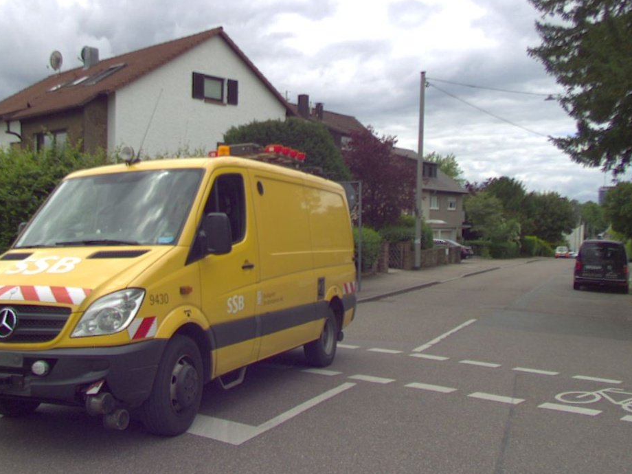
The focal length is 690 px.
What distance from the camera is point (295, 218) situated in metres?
7.62

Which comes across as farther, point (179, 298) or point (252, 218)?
point (252, 218)

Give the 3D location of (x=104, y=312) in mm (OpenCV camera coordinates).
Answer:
(-1504, 525, 4743)

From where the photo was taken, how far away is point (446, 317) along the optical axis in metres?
16.1

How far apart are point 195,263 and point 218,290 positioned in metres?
0.40

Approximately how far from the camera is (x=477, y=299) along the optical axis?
21879mm

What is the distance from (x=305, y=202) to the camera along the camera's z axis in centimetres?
797

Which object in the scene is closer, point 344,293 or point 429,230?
point 344,293

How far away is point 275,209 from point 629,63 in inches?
340

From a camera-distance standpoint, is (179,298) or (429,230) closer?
(179,298)

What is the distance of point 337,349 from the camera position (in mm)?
9023

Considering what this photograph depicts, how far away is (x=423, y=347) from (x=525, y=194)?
6691 centimetres

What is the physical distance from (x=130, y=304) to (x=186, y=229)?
206 cm

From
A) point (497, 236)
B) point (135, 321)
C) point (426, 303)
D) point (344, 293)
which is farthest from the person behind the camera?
point (497, 236)

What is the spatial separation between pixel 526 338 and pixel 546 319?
4.22 meters

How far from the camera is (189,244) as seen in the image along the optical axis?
5.64 metres

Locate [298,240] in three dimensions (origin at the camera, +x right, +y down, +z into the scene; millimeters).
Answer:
(-204, 34, 7543)

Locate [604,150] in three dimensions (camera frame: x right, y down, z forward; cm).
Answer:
(556, -165, 1418)

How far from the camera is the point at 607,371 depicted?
9477 millimetres

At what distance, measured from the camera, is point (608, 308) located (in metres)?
20.4

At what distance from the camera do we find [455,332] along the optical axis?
13156mm

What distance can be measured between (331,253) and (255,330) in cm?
240

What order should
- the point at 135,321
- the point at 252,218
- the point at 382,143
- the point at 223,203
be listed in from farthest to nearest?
the point at 382,143, the point at 252,218, the point at 223,203, the point at 135,321
